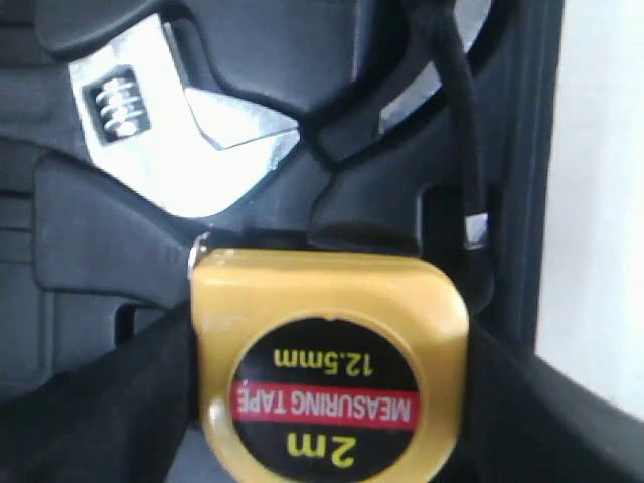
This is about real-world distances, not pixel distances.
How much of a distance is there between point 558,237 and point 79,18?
13.5cm

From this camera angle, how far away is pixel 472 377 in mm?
108

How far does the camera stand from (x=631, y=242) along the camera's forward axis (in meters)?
0.14

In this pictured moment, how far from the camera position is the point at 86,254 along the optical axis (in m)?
0.12

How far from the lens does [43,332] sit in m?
0.14

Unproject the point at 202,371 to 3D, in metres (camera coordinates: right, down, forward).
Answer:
(-0.025, 0.031, 0.104)

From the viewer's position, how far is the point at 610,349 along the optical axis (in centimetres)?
14.2

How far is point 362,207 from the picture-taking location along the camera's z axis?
4.49 inches

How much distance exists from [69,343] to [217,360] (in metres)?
0.06

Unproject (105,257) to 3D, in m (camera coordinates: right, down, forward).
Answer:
(-0.052, 0.008, 0.119)

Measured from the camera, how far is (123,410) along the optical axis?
0.250 feet

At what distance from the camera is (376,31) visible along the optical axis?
0.11m

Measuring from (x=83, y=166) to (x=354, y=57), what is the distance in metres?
0.07

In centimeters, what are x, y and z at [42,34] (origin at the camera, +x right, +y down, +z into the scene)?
(-6.5, -4.4, 11.7)

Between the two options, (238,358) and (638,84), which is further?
(638,84)

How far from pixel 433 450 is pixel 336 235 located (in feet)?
0.16

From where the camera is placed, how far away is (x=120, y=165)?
4.59 inches

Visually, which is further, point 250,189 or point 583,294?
point 583,294

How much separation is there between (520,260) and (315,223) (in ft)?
0.15

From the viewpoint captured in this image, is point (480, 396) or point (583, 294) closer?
point (480, 396)

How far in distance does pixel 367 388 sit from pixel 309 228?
39mm
